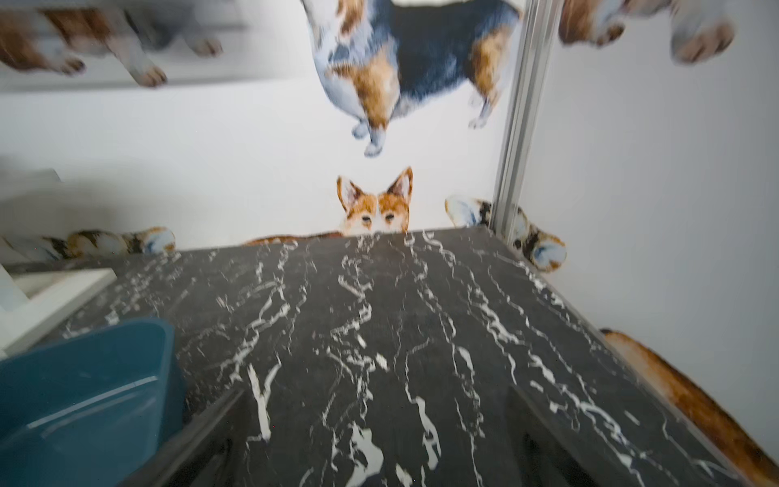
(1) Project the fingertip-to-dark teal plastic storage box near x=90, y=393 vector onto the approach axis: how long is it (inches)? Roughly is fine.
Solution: 4 inches.
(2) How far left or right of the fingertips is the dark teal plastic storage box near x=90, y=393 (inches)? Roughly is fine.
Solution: Left 11 inches.
